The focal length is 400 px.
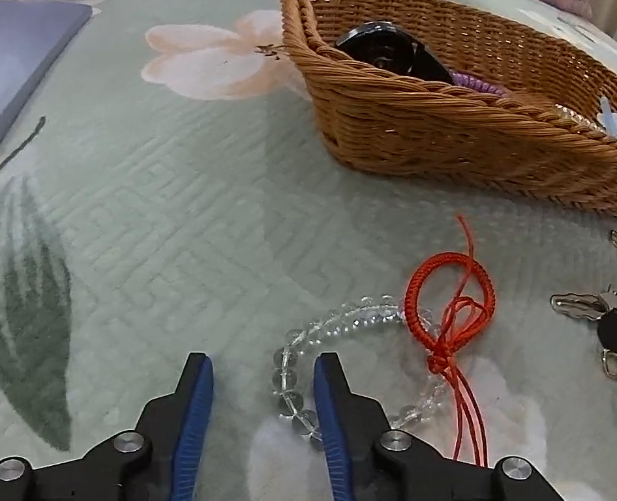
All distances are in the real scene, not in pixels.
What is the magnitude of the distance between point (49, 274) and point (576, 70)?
414mm

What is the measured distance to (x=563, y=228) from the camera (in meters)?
0.198

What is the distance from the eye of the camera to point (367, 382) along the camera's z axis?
12.9cm

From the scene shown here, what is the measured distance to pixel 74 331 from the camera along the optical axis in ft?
0.402

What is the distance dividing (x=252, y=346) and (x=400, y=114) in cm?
10.0

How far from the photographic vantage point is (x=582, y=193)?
0.197 metres

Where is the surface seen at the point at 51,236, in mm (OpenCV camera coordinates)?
(-108, -7, 146)

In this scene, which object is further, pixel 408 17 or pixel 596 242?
pixel 408 17

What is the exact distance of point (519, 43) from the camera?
0.273 meters

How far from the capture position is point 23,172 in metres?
0.167

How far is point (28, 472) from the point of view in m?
0.057

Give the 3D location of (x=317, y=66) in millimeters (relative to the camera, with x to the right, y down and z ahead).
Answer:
(4, -66, 134)

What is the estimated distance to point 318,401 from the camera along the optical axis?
11.0 cm

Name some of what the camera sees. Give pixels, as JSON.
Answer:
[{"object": "clear bead bracelet", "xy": [285, 379]}]

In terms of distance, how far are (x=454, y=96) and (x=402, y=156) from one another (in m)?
0.047

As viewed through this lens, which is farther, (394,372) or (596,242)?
(596,242)

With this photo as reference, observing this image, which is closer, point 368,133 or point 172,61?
point 368,133

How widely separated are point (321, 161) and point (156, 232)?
88 millimetres
